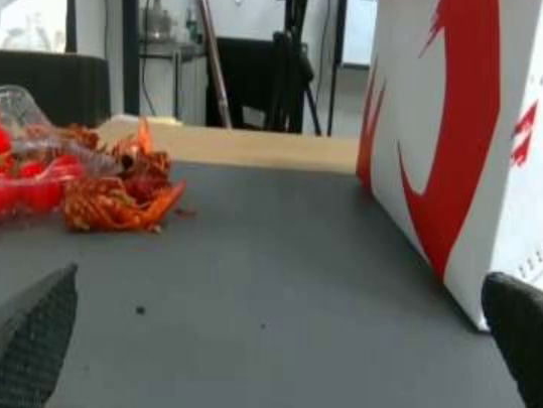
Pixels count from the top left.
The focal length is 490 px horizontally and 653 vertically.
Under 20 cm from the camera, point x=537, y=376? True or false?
true

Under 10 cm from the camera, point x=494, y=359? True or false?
false

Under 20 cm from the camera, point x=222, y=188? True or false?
false

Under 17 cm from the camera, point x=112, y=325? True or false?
false

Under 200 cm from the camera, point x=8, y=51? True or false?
true

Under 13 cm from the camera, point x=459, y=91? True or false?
false

